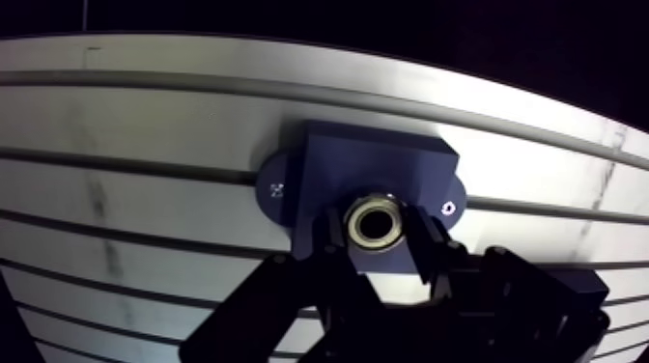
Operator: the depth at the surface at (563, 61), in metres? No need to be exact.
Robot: 0.18 metres
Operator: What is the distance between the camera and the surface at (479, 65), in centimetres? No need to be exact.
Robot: 18 centimetres
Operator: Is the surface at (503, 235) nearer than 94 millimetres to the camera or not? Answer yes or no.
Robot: No
